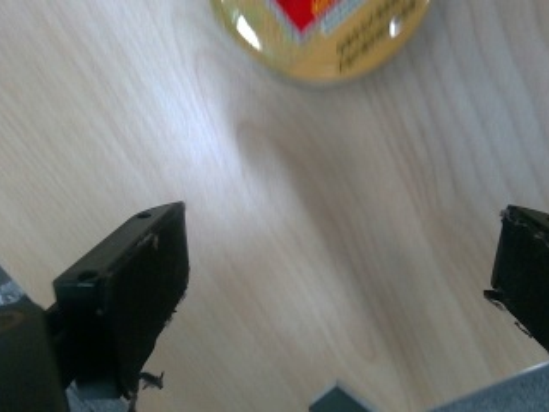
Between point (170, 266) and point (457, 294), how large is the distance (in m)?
0.135

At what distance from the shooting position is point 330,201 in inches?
6.04

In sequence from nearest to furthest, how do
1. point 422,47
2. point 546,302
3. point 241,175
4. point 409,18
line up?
1. point 546,302
2. point 409,18
3. point 422,47
4. point 241,175

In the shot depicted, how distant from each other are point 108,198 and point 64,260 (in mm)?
38

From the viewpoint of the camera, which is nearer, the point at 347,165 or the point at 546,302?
the point at 546,302

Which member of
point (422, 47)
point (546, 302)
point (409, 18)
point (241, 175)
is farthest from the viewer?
point (241, 175)

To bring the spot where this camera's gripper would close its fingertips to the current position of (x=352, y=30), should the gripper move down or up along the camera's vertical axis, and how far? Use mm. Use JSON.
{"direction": "up", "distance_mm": 59}

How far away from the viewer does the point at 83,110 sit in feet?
0.484

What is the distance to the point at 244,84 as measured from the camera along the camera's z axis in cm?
14.0

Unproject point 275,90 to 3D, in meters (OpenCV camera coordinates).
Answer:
(0.001, -0.043, 0.140)

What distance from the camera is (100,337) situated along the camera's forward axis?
0.212ft

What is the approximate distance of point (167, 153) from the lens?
0.496 ft

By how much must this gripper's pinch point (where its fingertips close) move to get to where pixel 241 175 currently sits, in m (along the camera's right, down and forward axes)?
(-0.031, -0.019, 0.041)

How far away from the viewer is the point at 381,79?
0.136 meters

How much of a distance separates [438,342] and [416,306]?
25mm

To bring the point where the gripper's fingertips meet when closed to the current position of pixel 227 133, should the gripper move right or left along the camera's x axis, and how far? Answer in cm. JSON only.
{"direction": "left", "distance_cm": 3.6}

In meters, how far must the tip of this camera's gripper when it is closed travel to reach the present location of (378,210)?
0.050

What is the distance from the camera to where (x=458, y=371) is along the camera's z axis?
18.0 cm

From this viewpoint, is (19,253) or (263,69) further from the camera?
(19,253)

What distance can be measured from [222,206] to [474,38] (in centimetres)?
11.5

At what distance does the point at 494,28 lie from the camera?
5.00 inches

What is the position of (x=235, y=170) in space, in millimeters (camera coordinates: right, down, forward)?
(-15, -14, 152)

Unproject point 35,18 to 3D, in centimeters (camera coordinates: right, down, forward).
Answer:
(-8.4, -6.6, 13.8)

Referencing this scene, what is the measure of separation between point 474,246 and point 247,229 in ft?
0.324

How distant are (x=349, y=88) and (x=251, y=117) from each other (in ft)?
0.126

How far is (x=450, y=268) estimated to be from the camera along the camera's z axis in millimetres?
161
